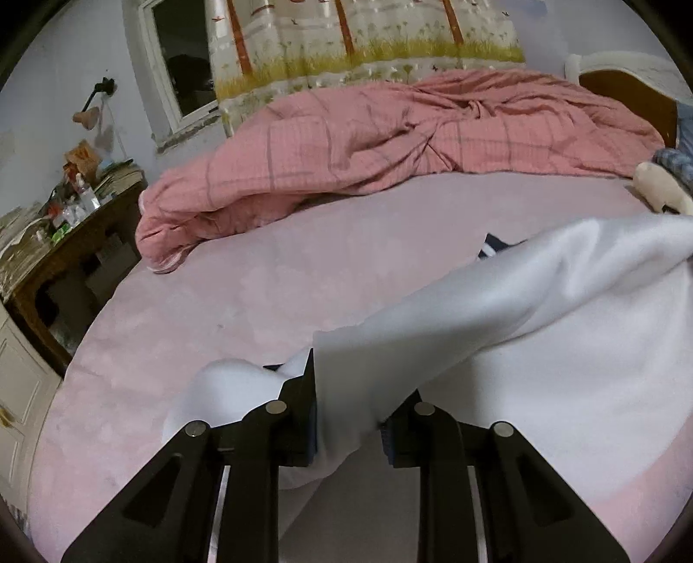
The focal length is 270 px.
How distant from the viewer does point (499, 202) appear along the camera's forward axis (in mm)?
361

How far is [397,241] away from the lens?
0.335 metres

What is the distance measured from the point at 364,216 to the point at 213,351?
296 millimetres

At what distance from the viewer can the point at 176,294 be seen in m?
0.373

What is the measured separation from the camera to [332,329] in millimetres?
242

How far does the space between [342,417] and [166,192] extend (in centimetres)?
51.3

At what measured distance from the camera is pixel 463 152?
0.468 m

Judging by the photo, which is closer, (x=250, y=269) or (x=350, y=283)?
(x=350, y=283)

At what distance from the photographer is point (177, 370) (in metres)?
0.240

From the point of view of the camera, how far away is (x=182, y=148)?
3.147 feet

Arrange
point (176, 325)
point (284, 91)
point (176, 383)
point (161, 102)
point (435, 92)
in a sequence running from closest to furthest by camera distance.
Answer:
point (176, 383) → point (176, 325) → point (435, 92) → point (284, 91) → point (161, 102)

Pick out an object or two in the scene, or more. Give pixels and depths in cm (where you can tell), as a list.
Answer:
- pale pink sheet [259, 282]: 33.6 cm
- white garment [541, 312]
- curtain [368, 39]
- quilt [390, 134]: 48.6 cm

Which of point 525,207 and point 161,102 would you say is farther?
point 161,102

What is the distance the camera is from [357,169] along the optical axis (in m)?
0.461

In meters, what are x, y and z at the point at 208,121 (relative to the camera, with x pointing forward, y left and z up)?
(0.903, 0.612, 0.749)

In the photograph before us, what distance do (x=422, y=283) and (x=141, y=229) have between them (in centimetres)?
50.3

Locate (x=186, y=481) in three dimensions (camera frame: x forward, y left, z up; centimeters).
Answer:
(4.2, 3.8, -4.6)

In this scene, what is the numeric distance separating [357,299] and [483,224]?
8.22 inches
